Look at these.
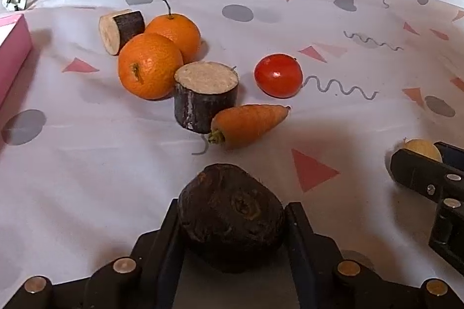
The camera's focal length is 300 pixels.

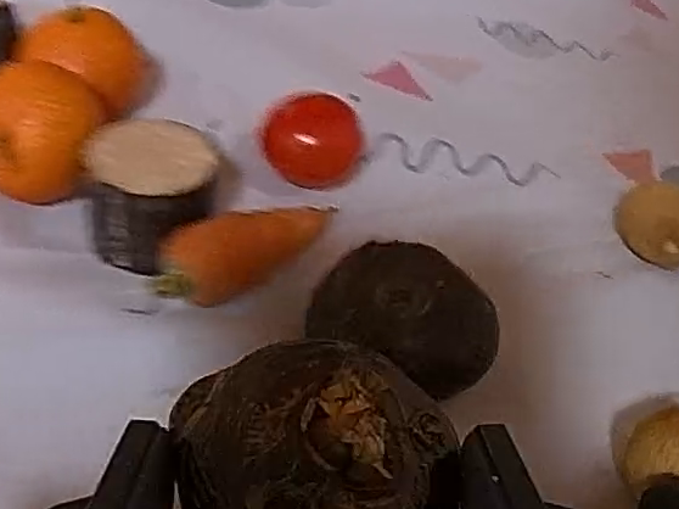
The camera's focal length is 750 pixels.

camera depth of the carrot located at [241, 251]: 0.18 m
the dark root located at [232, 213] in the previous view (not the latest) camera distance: 0.10 m
